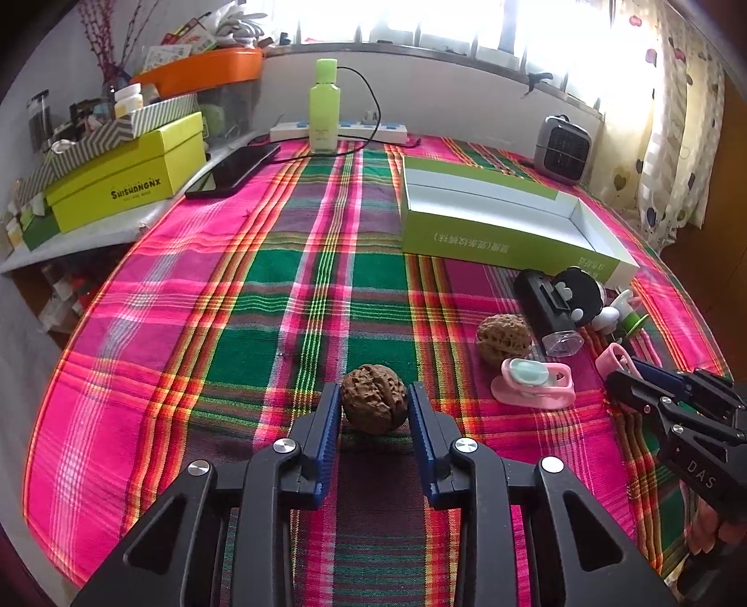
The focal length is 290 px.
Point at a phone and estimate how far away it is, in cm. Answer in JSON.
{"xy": [224, 179], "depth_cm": 28.6}
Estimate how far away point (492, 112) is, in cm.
54.6
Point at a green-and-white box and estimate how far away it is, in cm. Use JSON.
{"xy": [470, 211], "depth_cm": 27.4}
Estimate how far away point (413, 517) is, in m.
0.10
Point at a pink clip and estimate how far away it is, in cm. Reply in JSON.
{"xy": [543, 384], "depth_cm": 12.4}
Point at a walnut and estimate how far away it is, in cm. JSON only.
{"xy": [374, 397], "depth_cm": 10.7}
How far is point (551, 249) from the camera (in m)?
0.19
